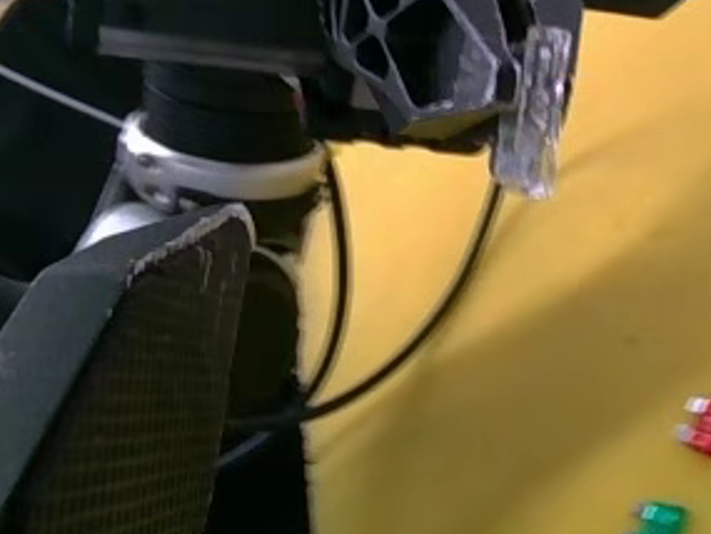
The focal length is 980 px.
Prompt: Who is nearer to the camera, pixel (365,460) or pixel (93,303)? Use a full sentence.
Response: Of pixel (93,303) and pixel (365,460), the one nearer the lens is pixel (93,303).

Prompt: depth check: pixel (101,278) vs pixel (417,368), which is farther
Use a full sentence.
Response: Given pixel (101,278) and pixel (417,368), the farther one from the lens is pixel (417,368).

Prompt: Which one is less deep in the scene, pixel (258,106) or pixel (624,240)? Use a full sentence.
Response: Of pixel (258,106) and pixel (624,240), the camera is closer to pixel (258,106).

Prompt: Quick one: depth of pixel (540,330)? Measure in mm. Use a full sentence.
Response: Seen from the camera, pixel (540,330) lies at a depth of 372 mm.

